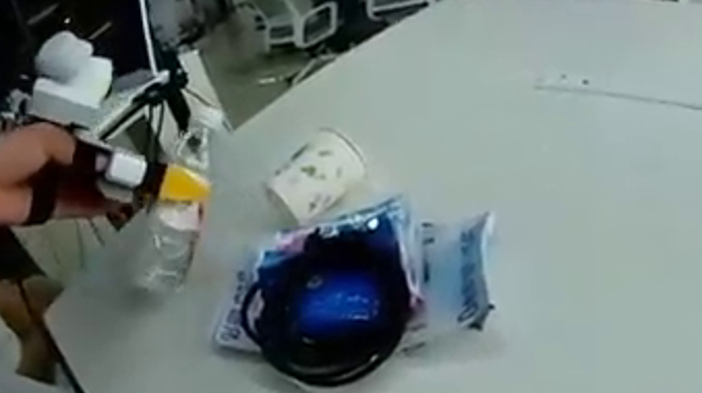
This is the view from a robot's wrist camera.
The physical length of the cup comes to roughly 8.4cm.
The distance between the lens and the cup is 37.0cm.
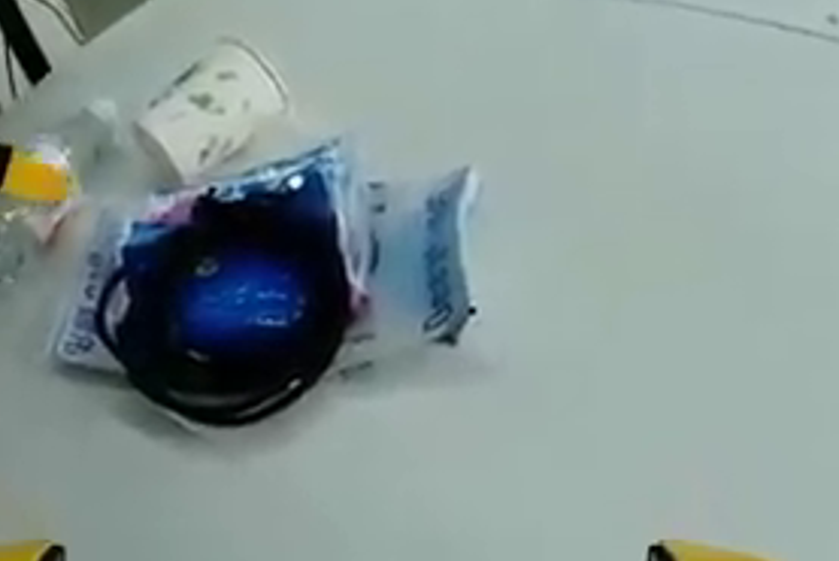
The distance between the lens and the cup is 35.8cm.
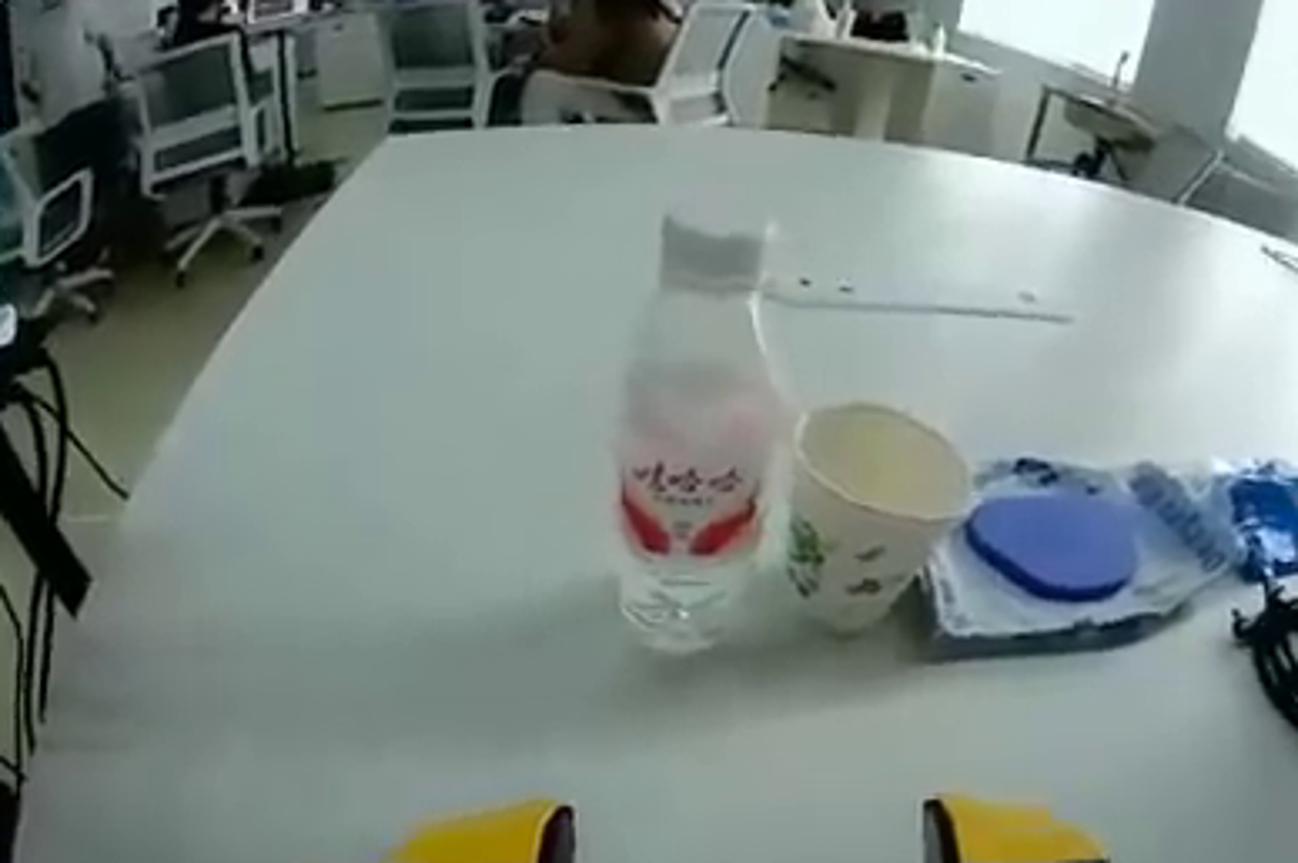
The distance between the lens and the cup is 26.9cm.
